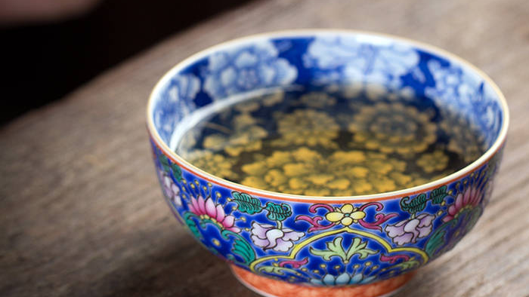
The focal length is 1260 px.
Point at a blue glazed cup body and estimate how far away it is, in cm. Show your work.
Position in the image: (326, 220)
Edges: (153, 154), (498, 166)
Apparent size = √((498 - 153)² + (166 - 154)²) = 345 px
Physical size ≈ 7.1 cm
Depth = focal length · physical size / apparent size = 1260 · 7.1 / 345 = 25.9 cm
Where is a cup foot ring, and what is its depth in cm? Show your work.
Position in the image: (320, 291)
Edges: (237, 279), (402, 286)
Apparent size = √((402 - 237)² + (286 - 279)²) = 165 px
Physical size ≈ 3.5 cm
Depth = focal length · physical size / apparent size = 1260 · 3.5 / 165 = 26.7 cm
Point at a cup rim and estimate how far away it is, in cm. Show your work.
Position in the image: (326, 200)
Edges: (145, 112), (508, 124)
Apparent size = √((508 - 145)² + (124 - 112)²) = 363 px
Physical size ≈ 7.5 cm
Depth = focal length · physical size / apparent size = 1260 · 7.5 / 363 = 26.0 cm
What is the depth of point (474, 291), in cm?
27.6
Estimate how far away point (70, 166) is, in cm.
32.0
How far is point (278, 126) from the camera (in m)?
0.294
